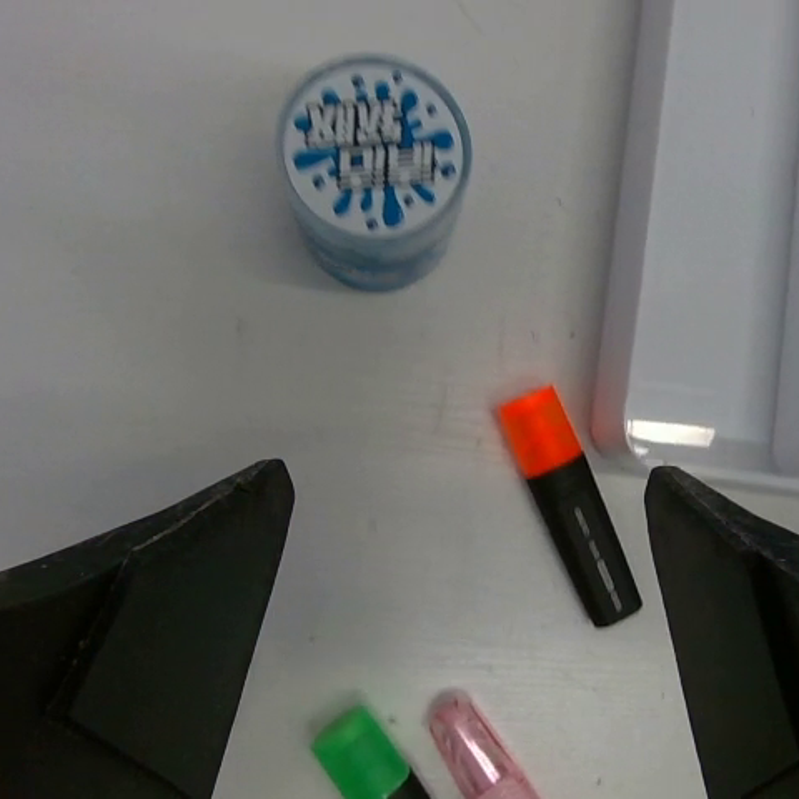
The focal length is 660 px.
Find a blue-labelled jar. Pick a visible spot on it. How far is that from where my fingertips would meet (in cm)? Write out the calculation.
Where the fingertips would meet: pixel (464, 479), depth ≈ 14.9 cm
Blue-labelled jar: pixel (373, 133), depth ≈ 21.3 cm
Ahead = object depth - fingertip depth = 21.3 - 14.9 = 6.4 cm
Right of the fingertips ≈ -3.2 cm
Down from the fingertips ≈ -10.6 cm
Total distance = √(ahead² + right² + down²) = √(6.4² + (-3.2)² + (-10.6)²) = 12.8 cm
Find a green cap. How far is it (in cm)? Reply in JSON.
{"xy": [365, 766], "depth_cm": 25.0}
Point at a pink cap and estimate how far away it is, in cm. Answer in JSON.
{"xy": [485, 769], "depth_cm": 26.2}
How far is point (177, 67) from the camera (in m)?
0.270
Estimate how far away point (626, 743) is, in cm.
28.4
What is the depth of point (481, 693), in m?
0.275
